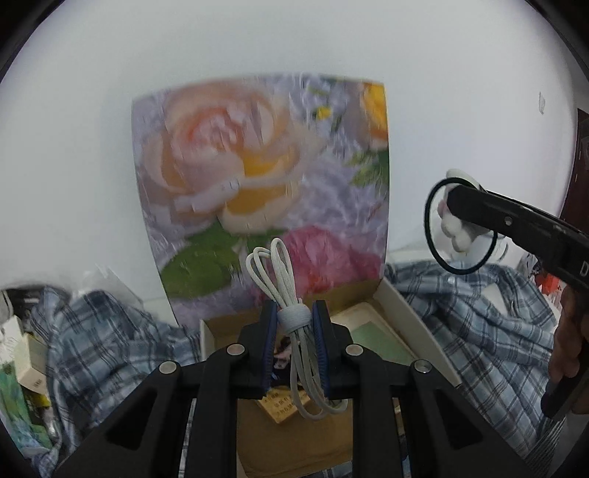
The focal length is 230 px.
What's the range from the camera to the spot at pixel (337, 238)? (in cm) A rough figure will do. 27 centimetres
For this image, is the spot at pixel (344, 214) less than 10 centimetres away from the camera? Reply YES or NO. NO
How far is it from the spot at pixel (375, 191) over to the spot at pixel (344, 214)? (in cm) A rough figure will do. 5 centimetres
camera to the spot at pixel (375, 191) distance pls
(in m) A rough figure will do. 0.26 metres
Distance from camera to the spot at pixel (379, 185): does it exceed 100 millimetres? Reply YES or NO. YES
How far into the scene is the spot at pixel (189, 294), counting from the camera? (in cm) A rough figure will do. 25 centimetres
